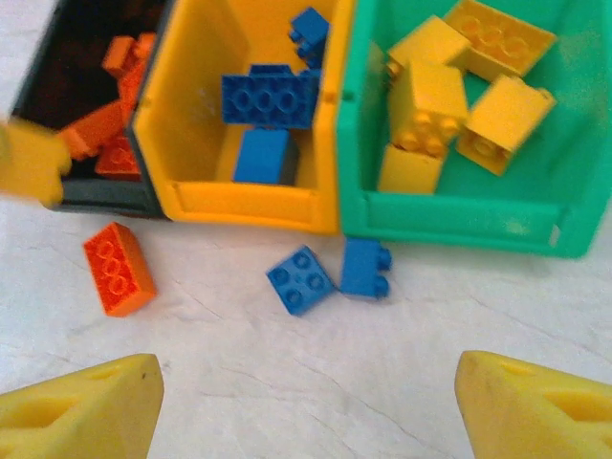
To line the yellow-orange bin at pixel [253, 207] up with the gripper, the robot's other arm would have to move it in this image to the right.
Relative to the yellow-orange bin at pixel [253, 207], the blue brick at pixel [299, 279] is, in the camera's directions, 2.8 cm to the right, 4.3 cm down and 0.0 cm forward.
